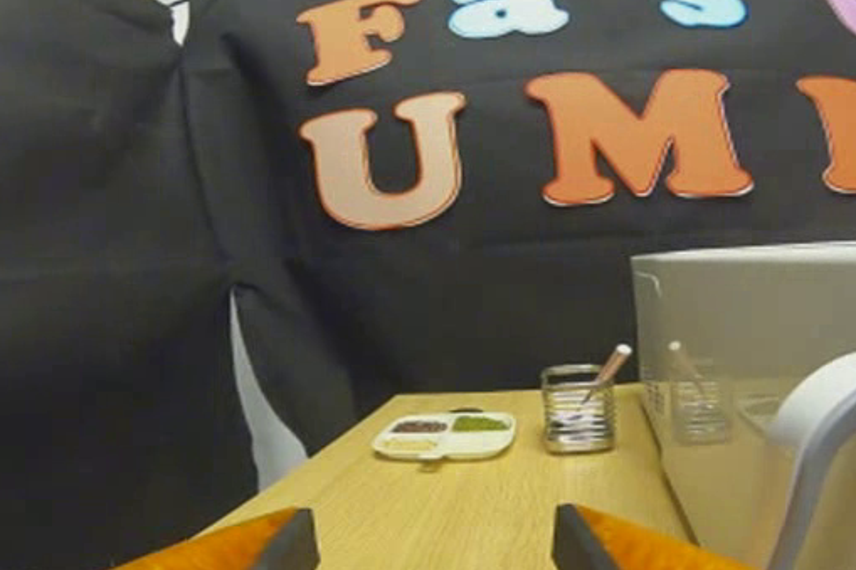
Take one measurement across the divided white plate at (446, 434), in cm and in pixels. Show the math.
True span ~ 16.9 cm
Edges: (377, 435), (515, 435)
Span in the image = 515 - 377 = 138 px
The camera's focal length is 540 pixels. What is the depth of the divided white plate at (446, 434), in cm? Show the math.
Depth = focal length * true span / span in the image = 540 * 16.9 / 138 = 66.1 cm
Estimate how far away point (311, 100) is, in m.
1.039
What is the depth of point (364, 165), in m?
1.002
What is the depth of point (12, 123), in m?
0.667
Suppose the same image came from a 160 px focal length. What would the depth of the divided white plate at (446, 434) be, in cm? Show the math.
Depth = focal length * true span / span in the image = 160 * 16.9 / 138 = 19.6 cm
